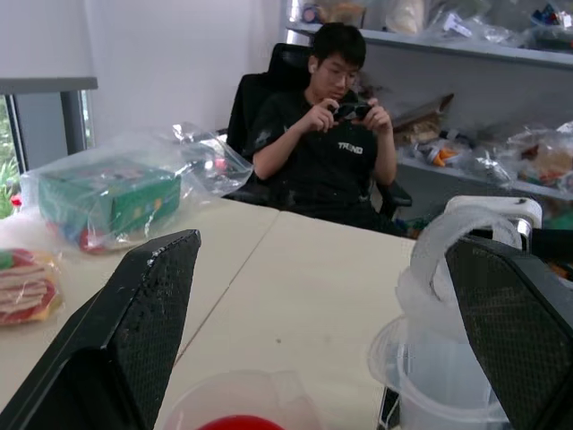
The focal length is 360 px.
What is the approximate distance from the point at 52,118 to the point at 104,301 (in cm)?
102.3

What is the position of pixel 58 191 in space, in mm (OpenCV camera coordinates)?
(-321, -38, 491)

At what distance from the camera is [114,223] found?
19.47 inches

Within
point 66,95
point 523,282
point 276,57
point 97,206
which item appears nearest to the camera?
point 523,282

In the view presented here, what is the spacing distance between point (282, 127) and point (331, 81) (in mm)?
195

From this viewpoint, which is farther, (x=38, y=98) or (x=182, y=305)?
(x=38, y=98)

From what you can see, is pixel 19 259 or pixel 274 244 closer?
pixel 19 259

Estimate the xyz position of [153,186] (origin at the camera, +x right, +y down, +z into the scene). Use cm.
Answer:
(-21.4, -5.1, 56.5)

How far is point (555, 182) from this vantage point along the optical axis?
137.3 cm

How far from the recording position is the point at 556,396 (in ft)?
0.21

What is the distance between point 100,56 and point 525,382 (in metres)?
1.06

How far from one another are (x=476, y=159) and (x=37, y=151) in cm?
151.1

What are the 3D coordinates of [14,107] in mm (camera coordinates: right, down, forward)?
(-686, -282, 879)

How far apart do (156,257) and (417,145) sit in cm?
159.8

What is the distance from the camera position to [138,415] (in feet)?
0.21

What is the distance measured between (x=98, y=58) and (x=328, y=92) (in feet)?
2.02

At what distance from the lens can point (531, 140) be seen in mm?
1395

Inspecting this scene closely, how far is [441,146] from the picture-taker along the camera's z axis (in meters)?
1.50

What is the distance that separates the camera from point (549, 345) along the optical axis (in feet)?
0.20

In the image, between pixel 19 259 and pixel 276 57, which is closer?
pixel 19 259

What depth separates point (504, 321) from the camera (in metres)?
0.07

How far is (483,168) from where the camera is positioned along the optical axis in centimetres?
141.7

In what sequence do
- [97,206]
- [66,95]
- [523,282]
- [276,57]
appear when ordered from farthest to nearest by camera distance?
[276,57] > [66,95] > [97,206] > [523,282]
